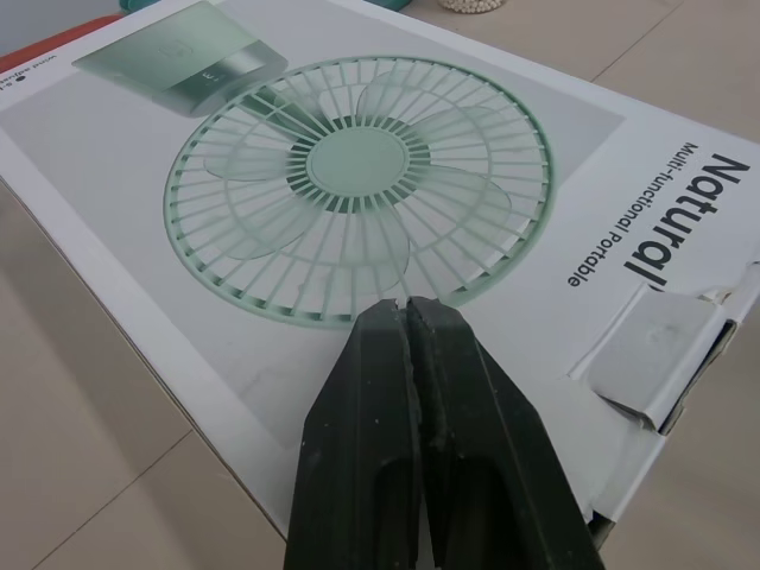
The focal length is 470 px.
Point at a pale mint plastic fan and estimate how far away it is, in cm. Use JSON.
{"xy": [360, 181], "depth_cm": 12.8}
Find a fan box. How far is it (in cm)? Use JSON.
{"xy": [632, 285], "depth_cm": 10.4}
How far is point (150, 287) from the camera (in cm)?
11.0
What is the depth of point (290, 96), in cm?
15.2
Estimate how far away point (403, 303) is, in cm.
10.4
